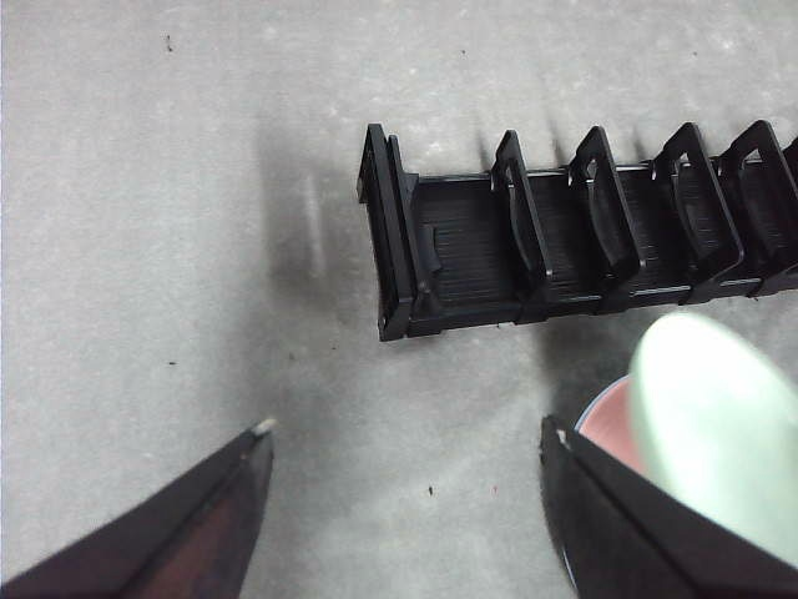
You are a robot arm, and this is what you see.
> Please report the left/right offset of the black rack near (594, 236) from the gripper. Give it in centimeters. A rough figure will do. Number only. Positive means right.
13
> how far in front of the tool tip is the black rack near (594, 236), along the approach
Give it in centimeters. A rough figure will do. Number only.
30
